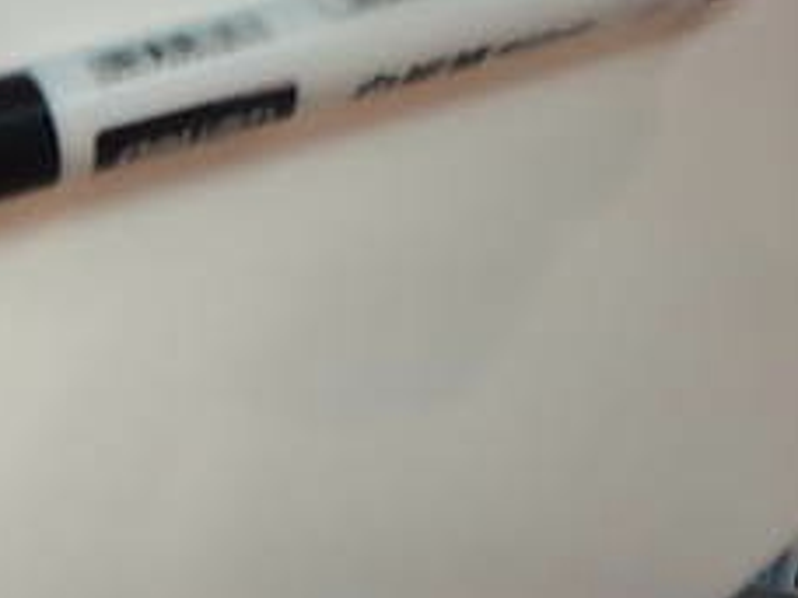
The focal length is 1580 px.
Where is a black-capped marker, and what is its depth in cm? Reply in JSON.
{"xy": [257, 68], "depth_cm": 19.5}
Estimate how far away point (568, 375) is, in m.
0.223
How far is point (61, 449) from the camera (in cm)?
19.5
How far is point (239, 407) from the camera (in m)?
0.204
